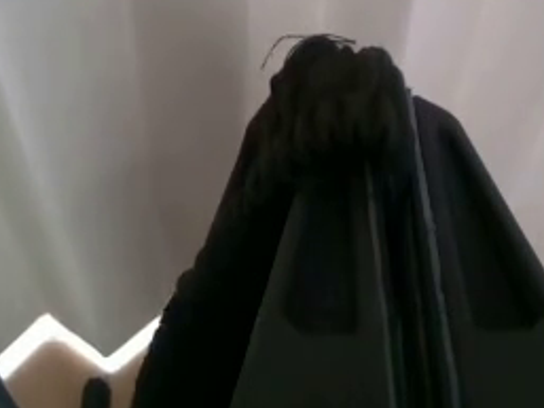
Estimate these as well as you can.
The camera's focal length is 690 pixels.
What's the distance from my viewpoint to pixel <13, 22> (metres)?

Around 0.625 m.

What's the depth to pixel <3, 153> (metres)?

0.798 m from the camera.

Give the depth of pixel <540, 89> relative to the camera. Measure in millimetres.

It's roughly 738 mm from the lens.

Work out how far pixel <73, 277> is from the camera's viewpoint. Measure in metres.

Its depth is about 0.960 m.

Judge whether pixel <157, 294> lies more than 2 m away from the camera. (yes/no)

No.

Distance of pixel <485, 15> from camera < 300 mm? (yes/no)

No.

